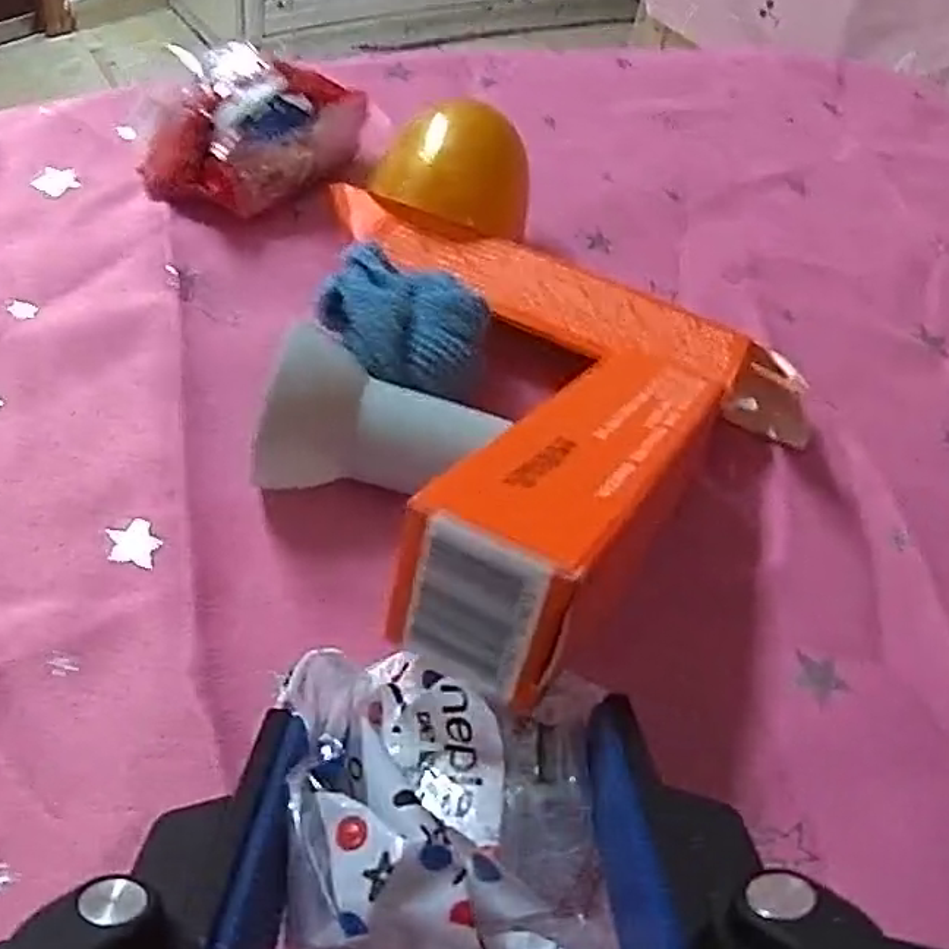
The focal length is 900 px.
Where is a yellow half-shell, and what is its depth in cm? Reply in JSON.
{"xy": [450, 170], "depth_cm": 20.5}
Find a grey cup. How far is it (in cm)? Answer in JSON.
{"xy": [350, 432], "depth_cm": 16.4}
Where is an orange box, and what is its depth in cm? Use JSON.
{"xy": [557, 520], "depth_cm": 11.8}
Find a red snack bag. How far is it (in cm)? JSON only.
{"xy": [248, 147], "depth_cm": 22.0}
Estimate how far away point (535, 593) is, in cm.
10.8
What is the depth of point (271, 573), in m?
0.17
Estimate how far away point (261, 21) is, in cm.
176.0
